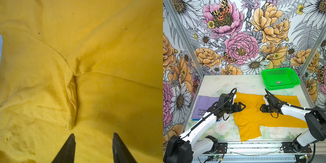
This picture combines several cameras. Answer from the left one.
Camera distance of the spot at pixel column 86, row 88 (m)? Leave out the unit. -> 0.127
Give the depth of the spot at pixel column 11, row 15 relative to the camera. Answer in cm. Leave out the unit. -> 19.4
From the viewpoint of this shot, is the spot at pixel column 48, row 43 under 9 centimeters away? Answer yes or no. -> No
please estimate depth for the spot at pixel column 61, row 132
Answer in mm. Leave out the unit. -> 149
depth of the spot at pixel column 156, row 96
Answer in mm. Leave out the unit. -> 84
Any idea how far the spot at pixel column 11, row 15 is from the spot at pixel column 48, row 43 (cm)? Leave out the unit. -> 10.3
